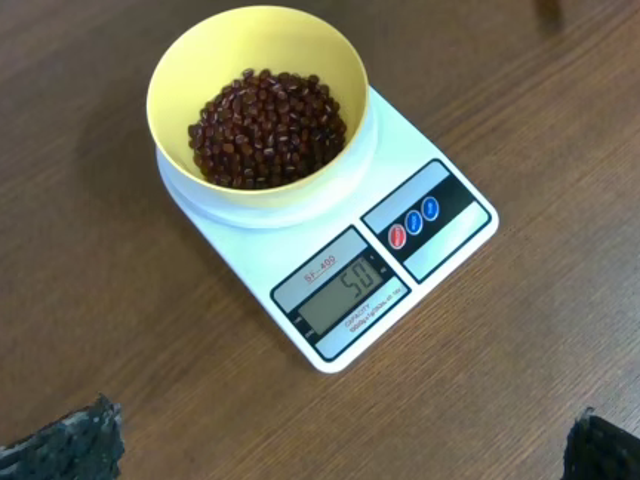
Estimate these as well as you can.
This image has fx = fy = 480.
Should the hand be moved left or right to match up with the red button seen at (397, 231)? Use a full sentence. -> To reach the red button seen at (397, 231), the hand has to go right.
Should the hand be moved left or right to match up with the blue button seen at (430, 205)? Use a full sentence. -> To reach the blue button seen at (430, 205), the hand has to go right.
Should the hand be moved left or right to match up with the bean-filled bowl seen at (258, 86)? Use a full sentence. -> To reach the bean-filled bowl seen at (258, 86), the hand has to go left.
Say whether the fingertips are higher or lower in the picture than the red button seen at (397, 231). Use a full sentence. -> In the picture, the fingertips appear lower than the red button seen at (397, 231).
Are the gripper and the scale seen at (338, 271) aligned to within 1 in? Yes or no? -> No
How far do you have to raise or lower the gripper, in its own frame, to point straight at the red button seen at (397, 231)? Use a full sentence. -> For the arm to point straight at the red button seen at (397, 231), its up/down shift in the gripper's frame is 1.6 in down.
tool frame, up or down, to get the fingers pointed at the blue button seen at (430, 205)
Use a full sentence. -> For pointing at the blue button seen at (430, 205), the required vertical shift in the gripper's own frame is down.
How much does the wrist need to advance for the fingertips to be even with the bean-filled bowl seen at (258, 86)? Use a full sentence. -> The gripper's remaining advance to be level with the bean-filled bowl seen at (258, 86) is 9.9 in.
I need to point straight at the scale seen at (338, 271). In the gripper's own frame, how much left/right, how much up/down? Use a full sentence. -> The alignment correction needed for the scale seen at (338, 271) in the end effector's frame is 0.3 in left and 2.3 in down.
